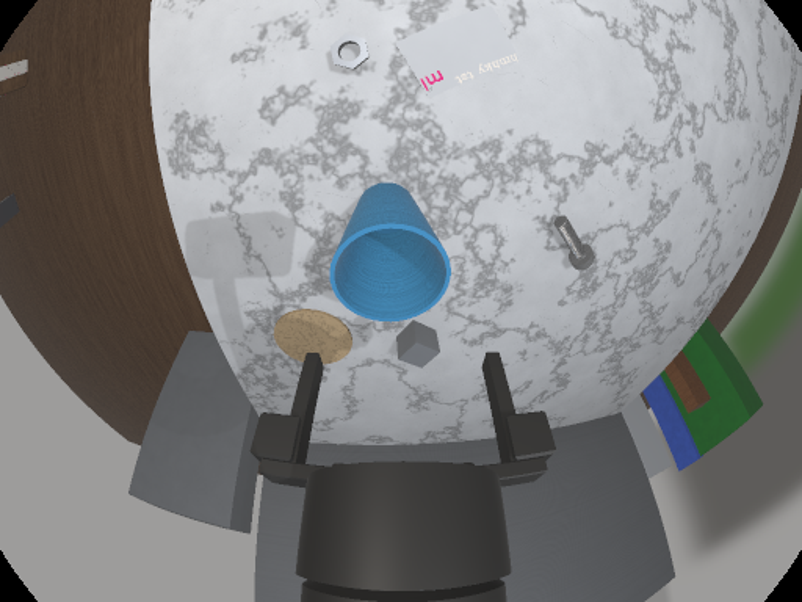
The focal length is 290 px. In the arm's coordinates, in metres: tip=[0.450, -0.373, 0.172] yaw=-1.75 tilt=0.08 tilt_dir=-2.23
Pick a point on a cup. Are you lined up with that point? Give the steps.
Cup: at (389, 257)
Going straight down, the gripper lands at: (389, 206)
Error right in the image ≈ -0.002 m
Error up in the image ≈ -0.032 m
Image right, in the arm's axes = (cos(yaw), sin(yaw)) = (cos(-1.75), sin(-1.75)) = (-0.178, -0.984)
Image up, in the arm's axes = (-sin(yaw), cos(yaw)) = (0.984, -0.178)
Move = error right × image right + error up × image up = -0.002 × (-0.178, -0.984) + (-0.032) × (0.984, -0.178) = (-0.031, 0.008) m
New position = tip + move = (0.450, -0.373) + (-0.031, 0.008) = (0.419, -0.365) m
Distance to move = √((-0.031)² + 0.008²) = 0.032 m
Lined up (within 0.02 m)? 0.032 ≥ 0.02, so no
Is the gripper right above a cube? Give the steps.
Cube: at (417, 344)
Going straight down, the gripper lands at: (389, 206)
Error right in the image ≈ 0.025 m
Error up in the image ≈ -0.151 m
Image right, in the arm's axes = (cos(yaw), sin(yaw)) = (cos(-1.75), sin(-1.75)) = (-0.178, -0.984)
Image up, in the arm's axes = (-sin(yaw), cos(yaw)) = (0.984, -0.178)
Move = error right × image right + error up × image up = 0.025 × (-0.178, -0.984) + (-0.151) × (0.984, -0.178) = (-0.153, 0.002) m
New position = tip + move = (0.450, -0.373) + (-0.153, 0.002) = (0.297, -0.371) m
Distance to move = √((-0.153)² + 0.002²) = 0.153 m
Lined up (within 0.02 m)? 0.153 ≥ 0.02, so no
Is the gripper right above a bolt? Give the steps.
Bolt: at (580, 253)
Going straight down, the gripper lands at: (389, 206)
Error right in the image ≈ 0.203 m
Error up in the image ≈ -0.040 m
Image right, in the arm's axes = (cos(yaw), sin(yaw)) = (cos(-1.75), sin(-1.75)) = (-0.178, -0.984)
Image up, in the arm's axes = (-sin(yaw), cos(yaw)) = (0.984, -0.178)
Move = error right × image right + error up × image up = 0.203 × (-0.178, -0.984) + (-0.040) × (0.984, -0.178) = (-0.075, -0.193) m
New position = tip + move = (0.450, -0.373) + (-0.075, -0.193) = (0.375, -0.566) m
Distance to move = √((-0.075)² + (-0.193)²) = 0.207 m
Lined up (within 0.02 m)? 0.207 ≥ 0.02, so no
